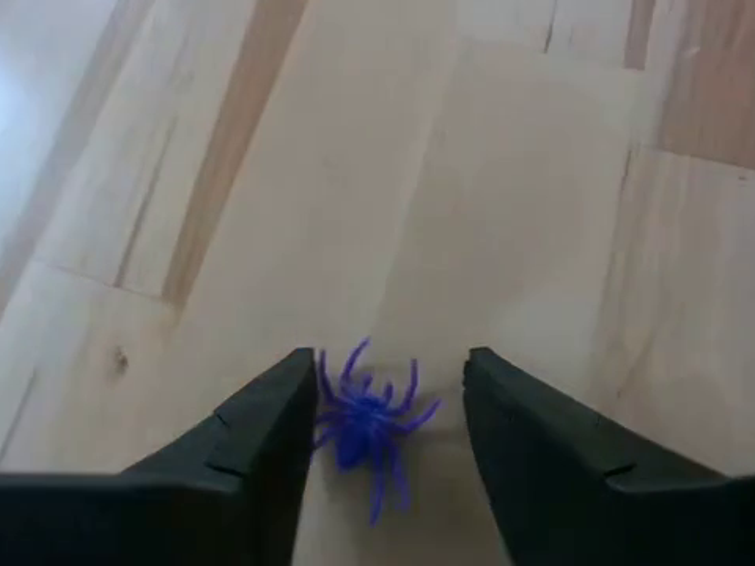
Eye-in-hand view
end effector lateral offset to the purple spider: 0.3 inches to the left
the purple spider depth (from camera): 3.6 inches
